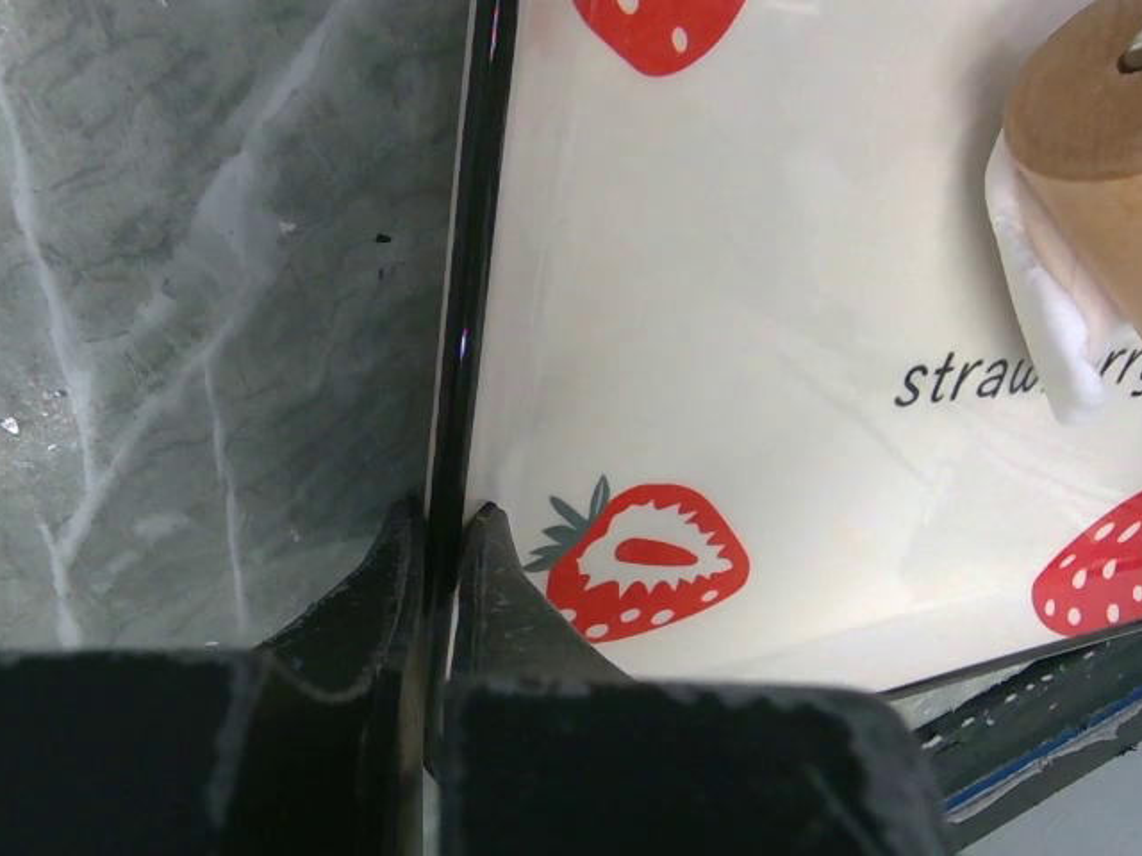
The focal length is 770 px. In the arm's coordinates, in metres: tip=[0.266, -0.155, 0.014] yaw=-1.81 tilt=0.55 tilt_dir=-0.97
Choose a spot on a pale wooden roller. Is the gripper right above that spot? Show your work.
Pale wooden roller: at (1128, 141)
Going straight down, the gripper lands at: (447, 506)
Error right in the image ≈ 0.110 m
Error up in the image ≈ 0.070 m
Image right, in the arm's axes = (cos(yaw), sin(yaw)) = (cos(-1.81), sin(-1.81)) = (-0.237, -0.972)
Image up, in the arm's axes = (-sin(yaw), cos(yaw)) = (0.972, -0.237)
Move = error right × image right + error up × image up = 0.110 × (-0.237, -0.972) + 0.070 × (0.972, -0.237) = (0.042, -0.124) m
Target = tip + move = (0.266, -0.155) + (0.042, -0.124) = (0.308, -0.279) m
Distance to move = √(0.042² + (-0.124)²) = 0.131 m
Lined up (within 0.02 m)? 0.131 ≥ 0.02, so no
